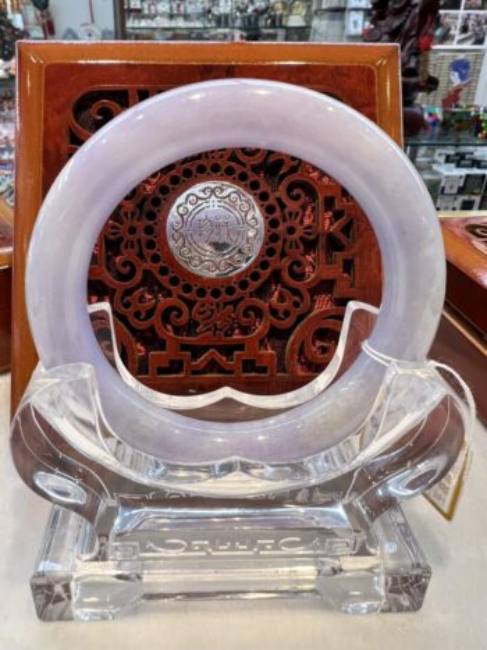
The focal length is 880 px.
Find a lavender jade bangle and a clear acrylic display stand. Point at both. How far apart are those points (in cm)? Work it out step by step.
Lavender jade bangle: at (235, 130), depth ≈ 15.3 cm
Clear acrylic display stand: at (230, 498), depth ≈ 16.6 cm
Difference in the image plane ≈ 6.7 cm
Depth difference = 16.6 - 15.3 = 1.3 cm
Distance = √(difference in the image plane² + depth difference²) = √(6.7² + 1.3²) = 6.8 cm
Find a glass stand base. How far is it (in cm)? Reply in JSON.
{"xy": [226, 558], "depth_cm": 16.1}
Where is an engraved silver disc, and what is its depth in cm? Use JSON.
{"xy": [214, 228], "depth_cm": 18.6}
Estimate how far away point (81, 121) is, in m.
0.186
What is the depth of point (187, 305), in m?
0.194
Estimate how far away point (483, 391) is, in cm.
20.2
